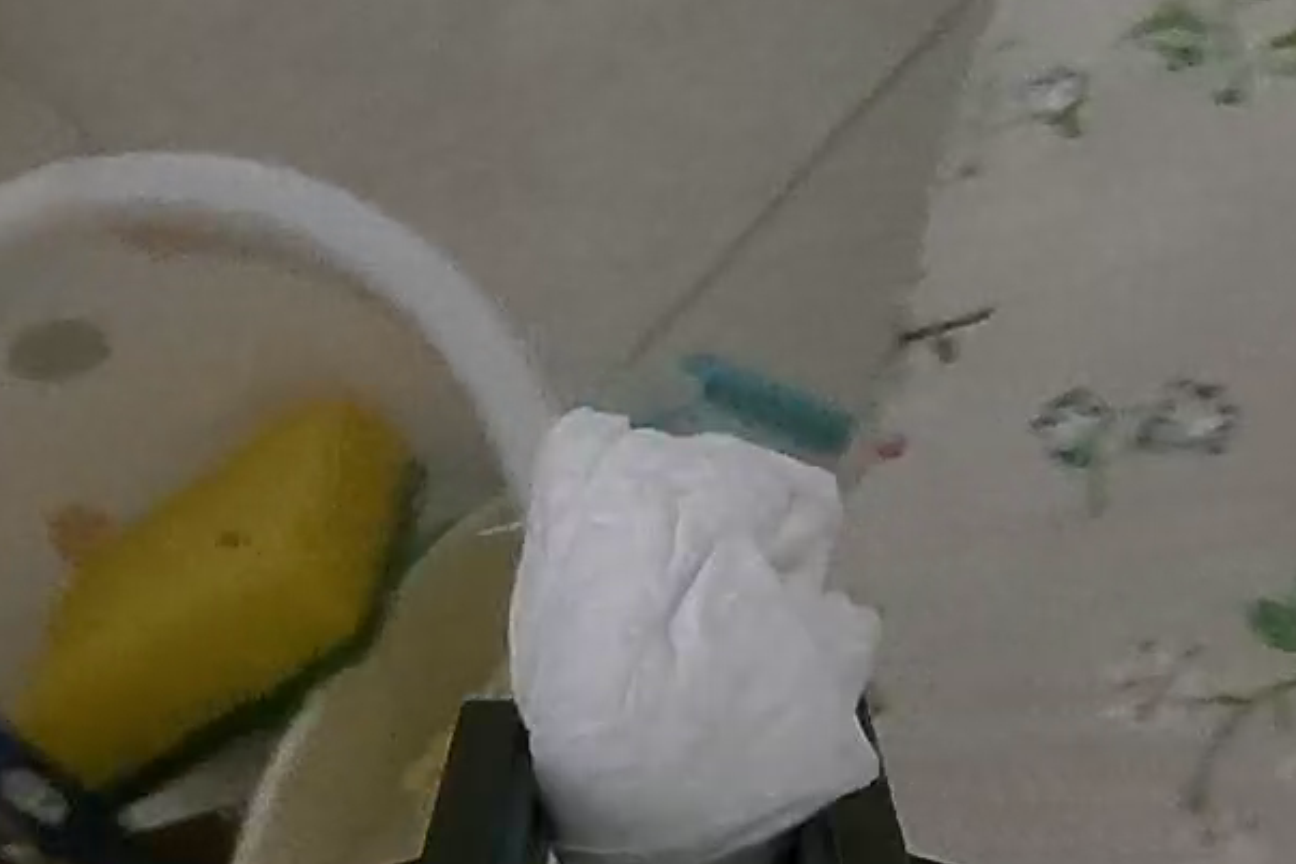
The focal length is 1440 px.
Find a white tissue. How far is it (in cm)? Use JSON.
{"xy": [693, 656], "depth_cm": 10.5}
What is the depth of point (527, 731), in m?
0.106
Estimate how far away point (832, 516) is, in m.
0.116
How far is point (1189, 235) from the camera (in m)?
0.162
